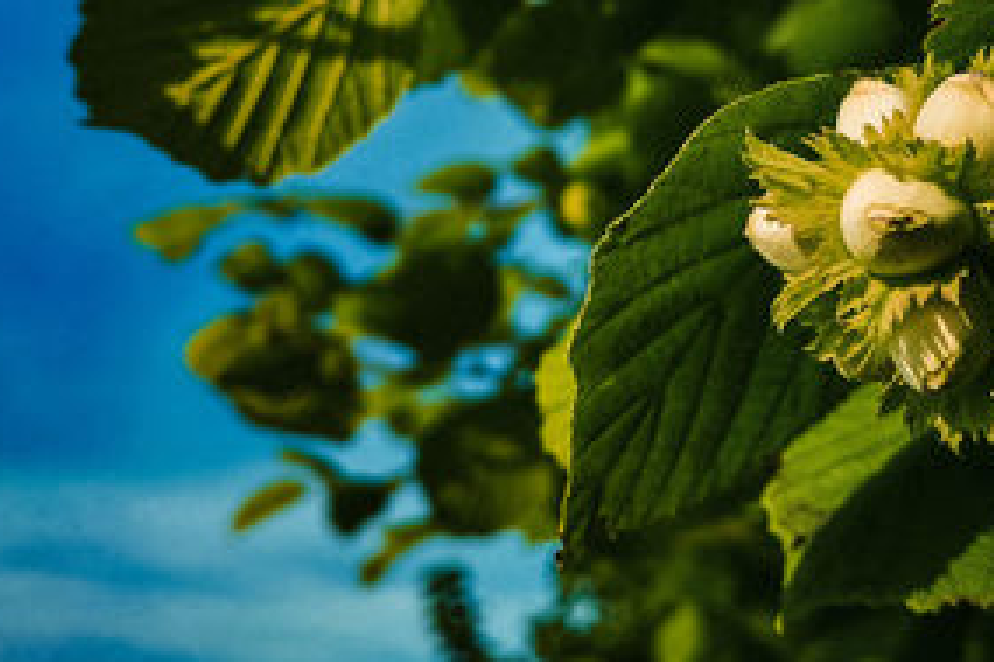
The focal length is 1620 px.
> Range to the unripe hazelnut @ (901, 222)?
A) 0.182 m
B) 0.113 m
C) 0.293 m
A
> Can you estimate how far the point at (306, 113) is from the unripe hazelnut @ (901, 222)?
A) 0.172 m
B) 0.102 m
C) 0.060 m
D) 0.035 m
A
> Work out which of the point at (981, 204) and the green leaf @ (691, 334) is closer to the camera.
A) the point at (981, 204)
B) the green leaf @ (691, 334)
A
